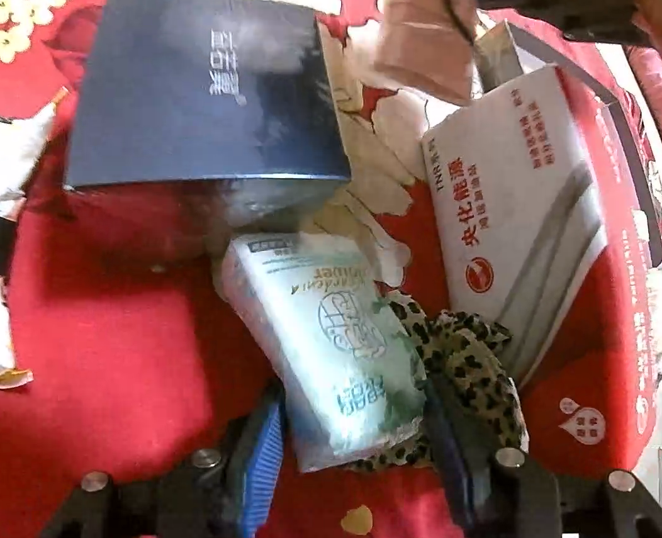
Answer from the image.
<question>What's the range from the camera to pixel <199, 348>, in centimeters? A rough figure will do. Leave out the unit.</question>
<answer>14</answer>
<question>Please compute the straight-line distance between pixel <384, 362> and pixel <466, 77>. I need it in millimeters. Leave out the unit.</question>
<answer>105</answer>
